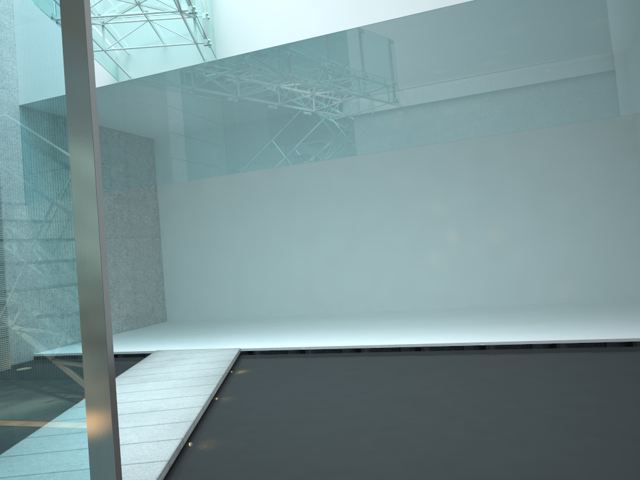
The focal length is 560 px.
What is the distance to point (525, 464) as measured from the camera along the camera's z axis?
83.1 inches

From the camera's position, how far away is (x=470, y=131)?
432cm

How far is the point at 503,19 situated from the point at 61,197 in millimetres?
3654

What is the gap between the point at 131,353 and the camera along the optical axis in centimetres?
545

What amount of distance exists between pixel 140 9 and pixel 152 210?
3.76 metres

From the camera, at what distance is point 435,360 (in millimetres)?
4067

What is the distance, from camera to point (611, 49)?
3972mm

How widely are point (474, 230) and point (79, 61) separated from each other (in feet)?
17.9

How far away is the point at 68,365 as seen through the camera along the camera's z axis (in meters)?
1.78

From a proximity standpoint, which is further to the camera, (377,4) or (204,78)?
(204,78)

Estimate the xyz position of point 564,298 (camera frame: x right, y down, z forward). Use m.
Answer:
(2.71, 0.65, 6.21)

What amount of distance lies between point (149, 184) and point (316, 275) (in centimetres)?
265

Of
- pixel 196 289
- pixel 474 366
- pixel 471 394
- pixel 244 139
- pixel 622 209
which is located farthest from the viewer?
pixel 196 289

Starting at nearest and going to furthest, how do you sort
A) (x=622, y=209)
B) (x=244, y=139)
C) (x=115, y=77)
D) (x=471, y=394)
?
(x=471, y=394) < (x=244, y=139) < (x=115, y=77) < (x=622, y=209)

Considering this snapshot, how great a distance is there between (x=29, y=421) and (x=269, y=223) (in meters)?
5.68

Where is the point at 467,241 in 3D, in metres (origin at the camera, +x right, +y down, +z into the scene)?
(1.74, 0.01, 6.57)

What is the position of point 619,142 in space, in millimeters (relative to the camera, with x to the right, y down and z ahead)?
(3238, -1055, 5999)

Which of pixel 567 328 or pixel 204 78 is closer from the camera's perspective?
pixel 567 328

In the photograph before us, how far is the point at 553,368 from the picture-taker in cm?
353

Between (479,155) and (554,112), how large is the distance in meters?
2.40

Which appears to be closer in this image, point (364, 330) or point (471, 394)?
point (471, 394)

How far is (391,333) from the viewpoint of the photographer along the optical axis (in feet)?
16.9

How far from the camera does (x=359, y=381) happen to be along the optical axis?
364cm
